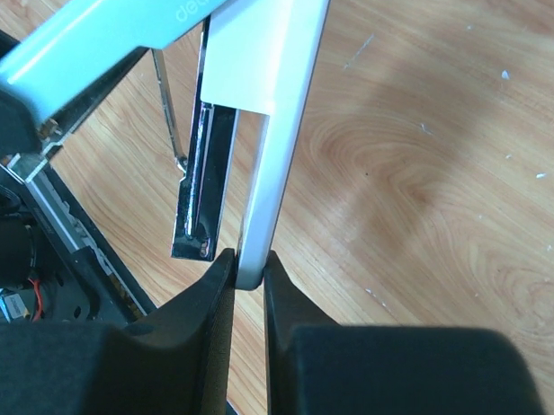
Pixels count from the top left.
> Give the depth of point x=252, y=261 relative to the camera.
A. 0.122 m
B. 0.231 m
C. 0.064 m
A
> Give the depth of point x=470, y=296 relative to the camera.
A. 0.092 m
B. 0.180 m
B
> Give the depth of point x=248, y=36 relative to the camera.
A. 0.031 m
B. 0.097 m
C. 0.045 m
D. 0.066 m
B
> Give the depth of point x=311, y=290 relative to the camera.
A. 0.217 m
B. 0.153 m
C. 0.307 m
A
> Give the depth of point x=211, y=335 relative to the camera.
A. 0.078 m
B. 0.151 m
A
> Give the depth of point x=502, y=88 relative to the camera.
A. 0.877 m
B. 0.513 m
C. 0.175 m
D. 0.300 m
C
